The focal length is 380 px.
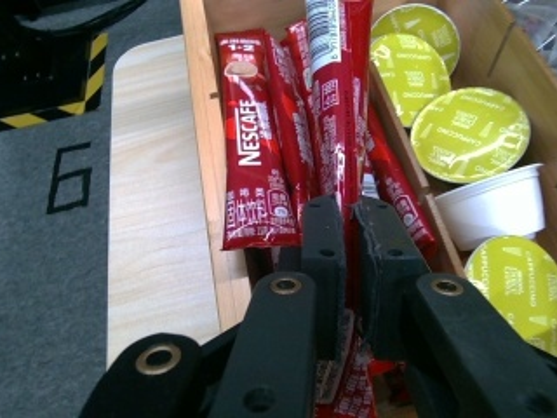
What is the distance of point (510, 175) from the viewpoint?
5.85 inches

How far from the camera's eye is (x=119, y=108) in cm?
28.1

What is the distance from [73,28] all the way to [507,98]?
1479mm

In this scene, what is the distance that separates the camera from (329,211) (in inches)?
3.78

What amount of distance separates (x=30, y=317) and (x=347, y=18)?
1.031 meters

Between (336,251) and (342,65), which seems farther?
(342,65)

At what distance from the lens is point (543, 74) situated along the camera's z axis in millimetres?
149

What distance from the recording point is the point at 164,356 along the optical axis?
0.063 m

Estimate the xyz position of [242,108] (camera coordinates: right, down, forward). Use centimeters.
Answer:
(-1.5, -4.2, 16.1)

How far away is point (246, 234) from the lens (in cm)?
12.6

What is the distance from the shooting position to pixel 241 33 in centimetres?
21.2

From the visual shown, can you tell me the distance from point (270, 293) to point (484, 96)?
6.46 inches

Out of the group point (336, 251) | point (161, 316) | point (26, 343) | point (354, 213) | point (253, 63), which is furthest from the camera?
point (26, 343)

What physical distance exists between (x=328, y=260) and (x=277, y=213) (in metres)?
0.055

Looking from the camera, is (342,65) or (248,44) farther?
(248,44)

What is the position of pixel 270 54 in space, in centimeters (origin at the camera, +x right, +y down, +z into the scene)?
(-0.3, -6.9, 16.9)

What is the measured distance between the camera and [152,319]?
208mm

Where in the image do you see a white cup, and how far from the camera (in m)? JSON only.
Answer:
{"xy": [495, 204], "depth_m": 0.150}
